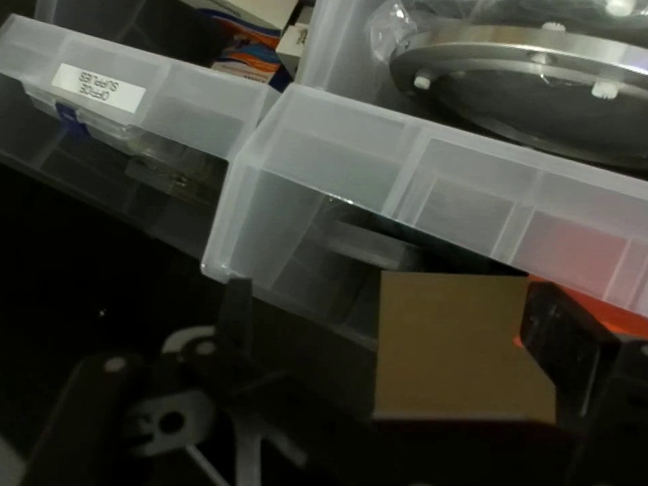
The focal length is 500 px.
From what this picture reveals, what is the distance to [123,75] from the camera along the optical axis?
0.317 m

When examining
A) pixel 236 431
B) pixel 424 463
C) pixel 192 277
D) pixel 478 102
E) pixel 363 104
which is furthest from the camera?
pixel 192 277

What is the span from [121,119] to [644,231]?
11.18 inches

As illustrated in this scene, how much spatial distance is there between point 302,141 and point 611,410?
0.611 feet

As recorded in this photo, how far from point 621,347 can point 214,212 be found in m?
0.494

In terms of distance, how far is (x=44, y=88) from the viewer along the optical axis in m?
0.340

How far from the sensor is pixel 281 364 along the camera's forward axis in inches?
22.43

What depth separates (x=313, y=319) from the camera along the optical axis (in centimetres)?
42.7

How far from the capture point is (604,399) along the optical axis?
95 mm

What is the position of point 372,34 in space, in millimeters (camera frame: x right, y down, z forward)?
(26, -112, 267)

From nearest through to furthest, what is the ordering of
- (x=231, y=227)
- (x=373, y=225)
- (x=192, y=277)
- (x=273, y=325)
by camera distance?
(x=231, y=227) → (x=373, y=225) → (x=273, y=325) → (x=192, y=277)

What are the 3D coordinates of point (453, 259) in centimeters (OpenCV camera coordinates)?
(8.9, 1.1, 34.5)

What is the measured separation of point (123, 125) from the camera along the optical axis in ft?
1.010

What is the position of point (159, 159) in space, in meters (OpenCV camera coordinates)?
(-0.130, -0.066, 0.384)

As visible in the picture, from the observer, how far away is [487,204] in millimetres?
210

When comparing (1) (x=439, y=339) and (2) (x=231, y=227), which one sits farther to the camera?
(1) (x=439, y=339)

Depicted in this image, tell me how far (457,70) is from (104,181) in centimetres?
39.3

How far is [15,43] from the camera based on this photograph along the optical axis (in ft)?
1.197

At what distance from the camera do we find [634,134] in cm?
25.8

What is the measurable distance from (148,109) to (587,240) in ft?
0.817

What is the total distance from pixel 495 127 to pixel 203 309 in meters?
0.432

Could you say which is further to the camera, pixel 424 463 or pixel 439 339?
pixel 439 339

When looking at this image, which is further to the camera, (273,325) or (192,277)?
(192,277)
